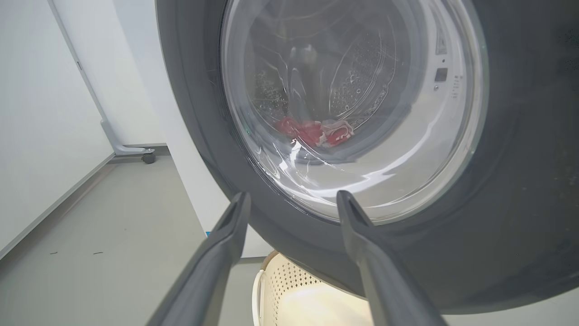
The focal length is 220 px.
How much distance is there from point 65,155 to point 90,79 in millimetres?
326

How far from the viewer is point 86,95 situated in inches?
34.18

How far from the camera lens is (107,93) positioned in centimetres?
89.6

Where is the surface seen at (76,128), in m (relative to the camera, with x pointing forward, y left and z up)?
(0.829, 0.833, 0.173)

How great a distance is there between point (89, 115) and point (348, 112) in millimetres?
1065

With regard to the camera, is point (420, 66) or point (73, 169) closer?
point (420, 66)

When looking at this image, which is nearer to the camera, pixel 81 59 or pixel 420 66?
pixel 420 66

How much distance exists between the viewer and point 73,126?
0.820 m

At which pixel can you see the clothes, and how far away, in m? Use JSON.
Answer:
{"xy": [316, 131], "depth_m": 0.414}

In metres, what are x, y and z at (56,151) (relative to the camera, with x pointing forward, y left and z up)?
(0.747, 0.831, 0.077)

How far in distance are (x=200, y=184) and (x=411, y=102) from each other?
1.292 ft

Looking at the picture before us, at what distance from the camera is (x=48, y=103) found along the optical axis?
0.724 metres

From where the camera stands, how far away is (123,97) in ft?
2.976

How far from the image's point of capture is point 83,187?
2.734 feet

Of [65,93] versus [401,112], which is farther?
[65,93]

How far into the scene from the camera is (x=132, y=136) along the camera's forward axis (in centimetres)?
100.9

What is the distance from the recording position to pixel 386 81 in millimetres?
369

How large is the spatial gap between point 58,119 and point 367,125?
1.049 m
